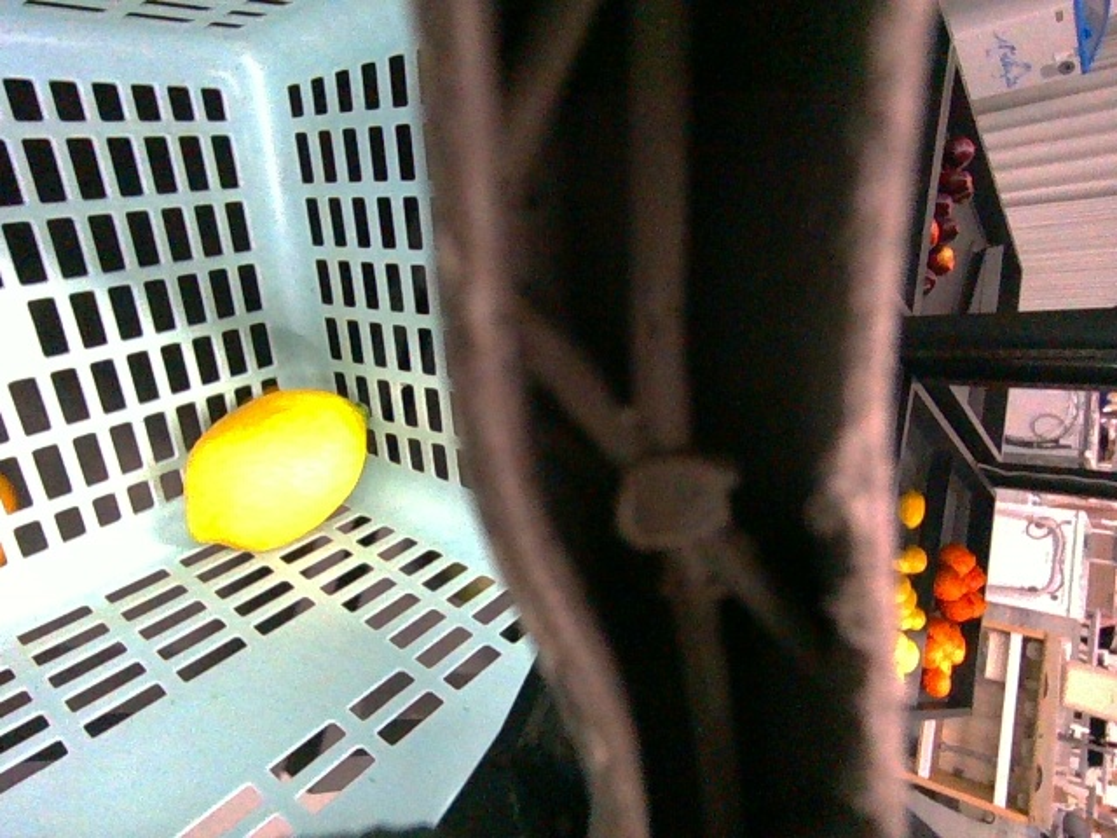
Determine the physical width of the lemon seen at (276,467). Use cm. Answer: A gripper closing on the lemon seen at (276,467) needs an opening of about 7.4 cm.
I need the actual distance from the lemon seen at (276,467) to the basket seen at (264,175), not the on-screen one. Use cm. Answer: Straight-line distance, the lemon seen at (276,467) to the basket seen at (264,175): 12.4 cm.
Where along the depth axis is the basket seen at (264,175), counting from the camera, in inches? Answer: Seen from the camera, the basket seen at (264,175) lies at a depth of 11.6 in.
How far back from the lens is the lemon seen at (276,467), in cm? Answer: The depth of the lemon seen at (276,467) is 29.2 cm.
